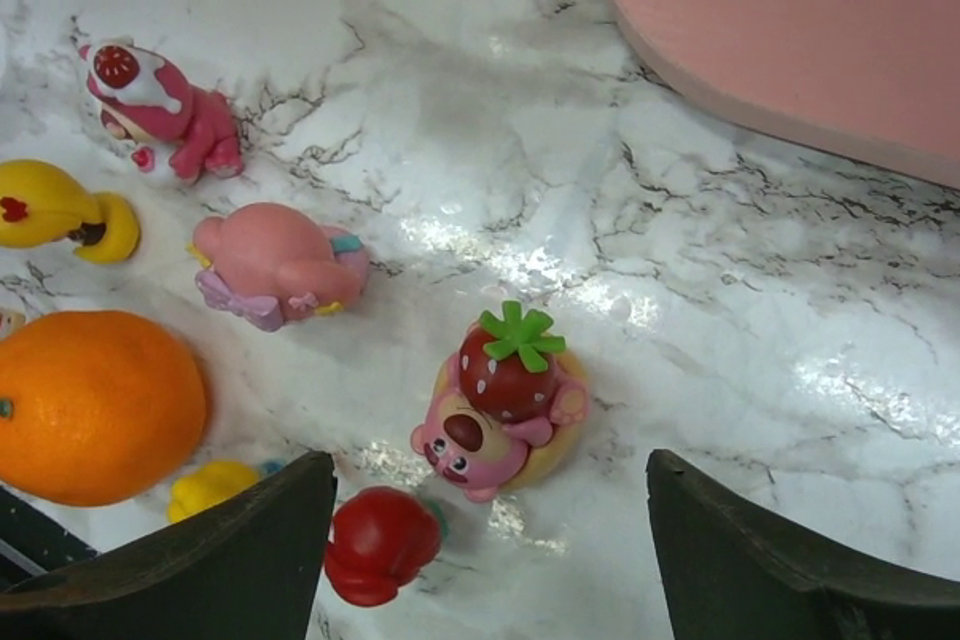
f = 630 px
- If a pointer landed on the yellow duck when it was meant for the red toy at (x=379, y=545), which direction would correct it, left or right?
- right
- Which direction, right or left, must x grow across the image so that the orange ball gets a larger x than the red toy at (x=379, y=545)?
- left
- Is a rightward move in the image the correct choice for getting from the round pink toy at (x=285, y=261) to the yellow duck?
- no
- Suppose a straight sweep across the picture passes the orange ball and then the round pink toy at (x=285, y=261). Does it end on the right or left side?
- right
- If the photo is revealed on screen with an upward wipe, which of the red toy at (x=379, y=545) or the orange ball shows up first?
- the red toy
